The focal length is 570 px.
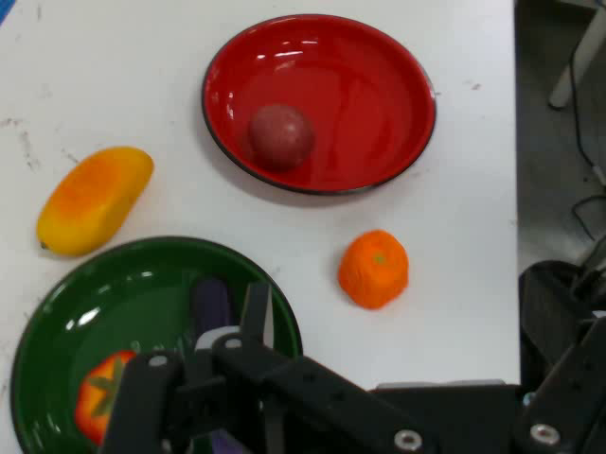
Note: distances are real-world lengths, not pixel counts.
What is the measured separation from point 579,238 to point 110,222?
1033 mm

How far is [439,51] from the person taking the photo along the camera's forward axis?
26.75 inches

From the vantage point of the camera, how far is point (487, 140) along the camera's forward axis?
0.62 metres

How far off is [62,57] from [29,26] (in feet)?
0.22

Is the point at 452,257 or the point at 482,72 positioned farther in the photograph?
the point at 482,72

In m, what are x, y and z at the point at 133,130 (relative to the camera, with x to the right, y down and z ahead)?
(-0.178, -0.100, 0.600)

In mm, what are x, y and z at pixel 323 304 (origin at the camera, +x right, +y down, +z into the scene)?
(18, 70, 514)

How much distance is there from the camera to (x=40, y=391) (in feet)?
1.47

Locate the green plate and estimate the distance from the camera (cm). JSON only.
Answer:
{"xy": [113, 302], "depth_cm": 49.7}

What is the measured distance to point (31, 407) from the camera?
0.43m

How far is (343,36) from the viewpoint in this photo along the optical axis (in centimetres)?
65.0

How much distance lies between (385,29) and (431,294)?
13.50 inches

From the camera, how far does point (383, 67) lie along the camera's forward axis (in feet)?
2.09

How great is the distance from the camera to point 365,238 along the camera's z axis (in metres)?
0.49

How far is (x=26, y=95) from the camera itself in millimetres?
616

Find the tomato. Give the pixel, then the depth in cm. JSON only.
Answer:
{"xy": [98, 407], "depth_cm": 40.2}

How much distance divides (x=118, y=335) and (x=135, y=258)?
66 millimetres

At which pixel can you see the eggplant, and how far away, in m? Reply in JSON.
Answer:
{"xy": [212, 304], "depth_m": 0.458}

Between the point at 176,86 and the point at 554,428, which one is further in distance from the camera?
the point at 176,86

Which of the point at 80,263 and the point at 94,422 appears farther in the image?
the point at 80,263
